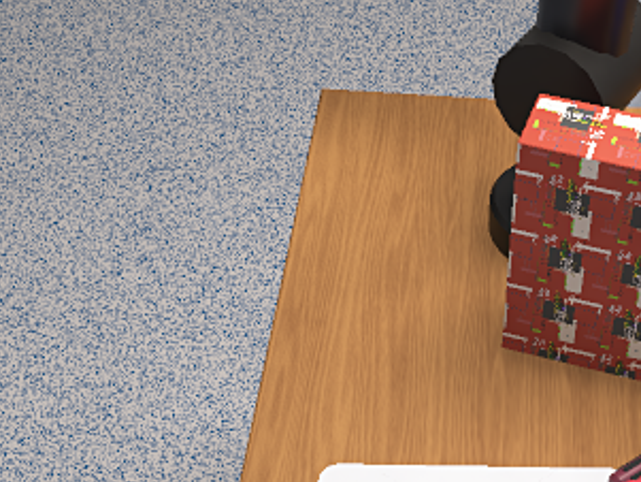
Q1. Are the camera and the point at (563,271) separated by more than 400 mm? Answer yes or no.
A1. yes

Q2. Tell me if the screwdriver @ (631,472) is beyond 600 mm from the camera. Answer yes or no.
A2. yes

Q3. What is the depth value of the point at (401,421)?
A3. The camera is 869 mm from the point at (401,421).

